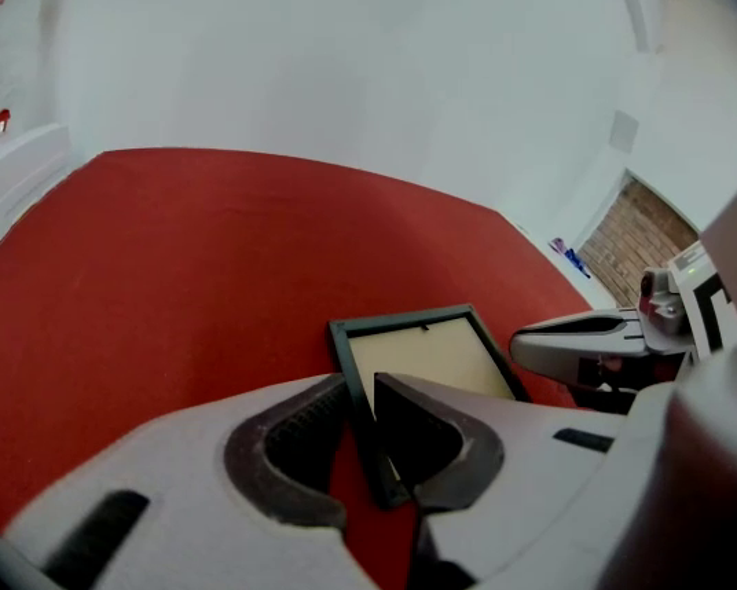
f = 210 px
What's the camera depth reading for the surface at (532, 339) (cm)? Round it.
~13 cm

What's the camera depth reading for the surface at (371, 135) (cm)? Round it.
~38 cm

What's the camera depth reading for the surface at (201, 377) (cm)? Round it.
~10 cm

What's the camera depth reading for the surface at (486, 260) (cm)? Round it.
~34 cm

What's the camera depth reading for the surface at (267, 315) (cm)? Round it.
~14 cm

